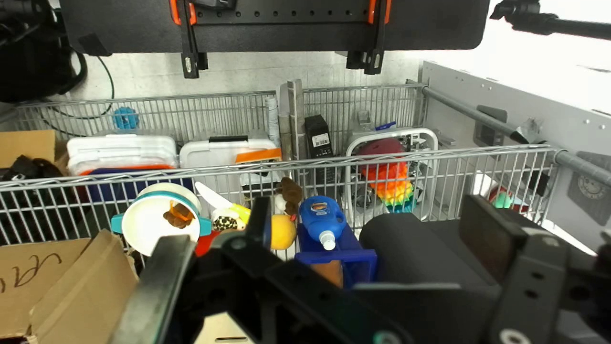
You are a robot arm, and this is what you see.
(1) Give me the range from the camera to the point at (x=468, y=275).
Solution: 509 mm.
(2) Quick one: depth of the point at (x=349, y=74)?
Solution: 1288 mm.
(3) Tell me if the point at (x=197, y=89) is nearer to the camera than 3000 mm.
Solution: Yes.
(4) Please determine how far apart the point at (x=349, y=74) and the point at (x=433, y=109) are.
Solution: 324 mm.
(5) Let me know whether the point at (x=433, y=109) is farther from the camera than 600 mm.
Solution: Yes.
(6) Say the depth of the point at (x=570, y=88).
Solution: 733 mm.
